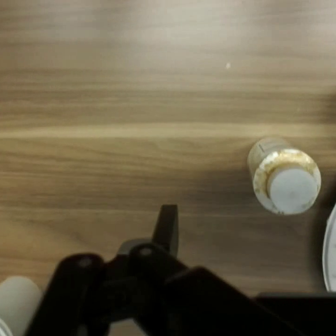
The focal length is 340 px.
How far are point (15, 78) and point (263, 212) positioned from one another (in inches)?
9.41

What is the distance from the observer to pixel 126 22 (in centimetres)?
27.8

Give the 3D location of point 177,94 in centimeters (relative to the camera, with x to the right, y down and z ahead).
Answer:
(0.8, -6.0, 28.1)

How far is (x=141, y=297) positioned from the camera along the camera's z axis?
11.6 cm

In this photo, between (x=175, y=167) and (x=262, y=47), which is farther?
(x=175, y=167)

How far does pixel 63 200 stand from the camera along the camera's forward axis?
0.32m

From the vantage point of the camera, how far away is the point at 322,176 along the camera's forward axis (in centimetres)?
27.2

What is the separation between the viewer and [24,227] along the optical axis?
0.33 m

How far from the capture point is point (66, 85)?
0.30m

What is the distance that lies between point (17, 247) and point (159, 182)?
15.0 cm

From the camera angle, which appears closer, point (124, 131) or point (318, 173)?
point (318, 173)

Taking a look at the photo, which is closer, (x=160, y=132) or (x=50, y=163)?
(x=160, y=132)

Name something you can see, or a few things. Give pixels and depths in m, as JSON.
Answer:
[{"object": "yellowish shoulder", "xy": [286, 180], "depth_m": 0.184}]

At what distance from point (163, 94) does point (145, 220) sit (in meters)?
0.11

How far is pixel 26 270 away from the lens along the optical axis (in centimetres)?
34.0

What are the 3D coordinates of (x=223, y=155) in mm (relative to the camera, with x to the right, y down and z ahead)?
(47, -10, 284)

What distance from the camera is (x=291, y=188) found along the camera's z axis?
185 mm

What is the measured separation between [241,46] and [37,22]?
6.56 inches
